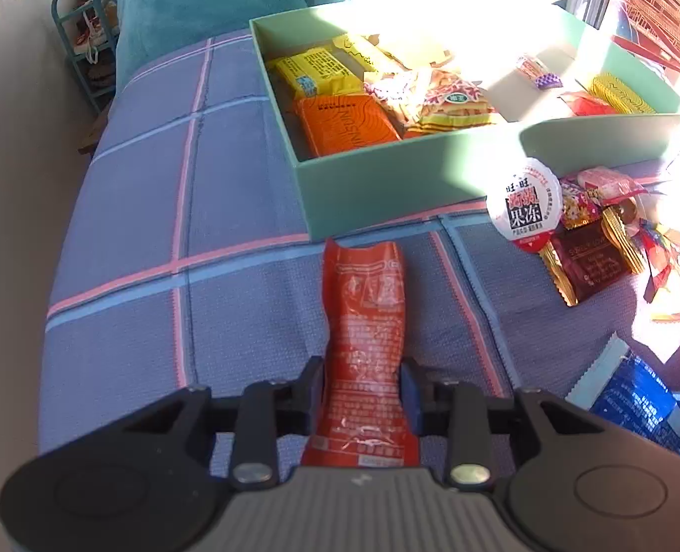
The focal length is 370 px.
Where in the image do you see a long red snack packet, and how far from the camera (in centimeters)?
[364, 335], 16.1 centimeters

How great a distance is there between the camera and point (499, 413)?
88 millimetres

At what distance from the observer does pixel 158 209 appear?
235 millimetres

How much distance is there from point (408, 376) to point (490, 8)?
418mm

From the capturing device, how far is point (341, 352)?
0.16 m

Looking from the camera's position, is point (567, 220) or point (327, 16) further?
point (327, 16)

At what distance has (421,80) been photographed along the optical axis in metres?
0.21

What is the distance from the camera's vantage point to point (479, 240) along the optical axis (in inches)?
7.96

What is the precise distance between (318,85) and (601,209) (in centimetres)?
22.5

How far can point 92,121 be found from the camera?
40.76 inches

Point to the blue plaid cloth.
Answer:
(157, 216)

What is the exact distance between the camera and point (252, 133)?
26.6cm

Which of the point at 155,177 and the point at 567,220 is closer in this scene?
the point at 567,220

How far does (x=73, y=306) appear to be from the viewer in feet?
0.67

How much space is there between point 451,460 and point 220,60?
1.415 ft

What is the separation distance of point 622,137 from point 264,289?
0.27 meters

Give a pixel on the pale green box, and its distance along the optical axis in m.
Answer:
[406, 181], 0.189 m

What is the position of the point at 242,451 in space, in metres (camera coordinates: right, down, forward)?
(-0.020, 0.035, 0.067)

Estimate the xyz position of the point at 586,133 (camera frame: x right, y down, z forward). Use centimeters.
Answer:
(15.8, -9.3, 18.8)

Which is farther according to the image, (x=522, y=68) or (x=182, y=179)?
(x=522, y=68)
